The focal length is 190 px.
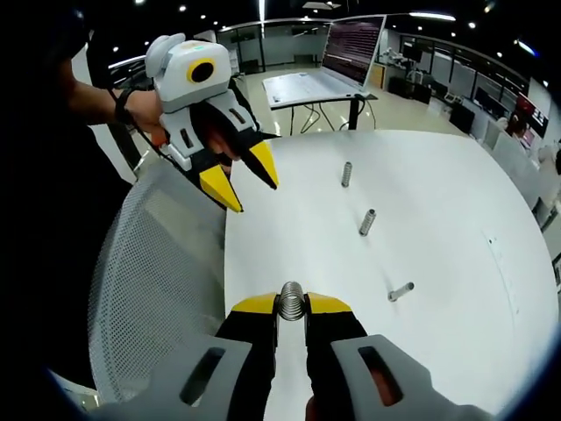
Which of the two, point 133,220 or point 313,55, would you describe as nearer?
point 133,220

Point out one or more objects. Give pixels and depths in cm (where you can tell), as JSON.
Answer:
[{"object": "spring", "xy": [291, 294], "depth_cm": 11.7}, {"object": "mesh chair", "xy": [158, 288]}]

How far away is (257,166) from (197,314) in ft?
0.78

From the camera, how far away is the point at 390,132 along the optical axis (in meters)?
0.52

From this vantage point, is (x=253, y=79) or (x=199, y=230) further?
(x=253, y=79)

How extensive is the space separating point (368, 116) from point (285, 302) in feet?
9.88

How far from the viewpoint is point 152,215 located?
0.722ft

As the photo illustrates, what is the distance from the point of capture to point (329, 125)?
2.21 m

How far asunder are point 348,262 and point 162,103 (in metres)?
0.32

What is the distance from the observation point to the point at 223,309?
27.4 centimetres

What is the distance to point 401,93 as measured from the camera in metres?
3.18

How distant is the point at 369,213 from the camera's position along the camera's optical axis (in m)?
0.26

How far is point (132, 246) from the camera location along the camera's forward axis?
181mm

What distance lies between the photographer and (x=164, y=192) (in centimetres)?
24.4

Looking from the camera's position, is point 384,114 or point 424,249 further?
point 384,114

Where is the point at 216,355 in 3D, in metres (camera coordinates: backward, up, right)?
(-0.051, -0.053, -0.027)

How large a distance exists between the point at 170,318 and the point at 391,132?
2.470 feet

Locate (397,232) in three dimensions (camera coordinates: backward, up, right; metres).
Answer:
(-0.292, -0.033, 0.197)
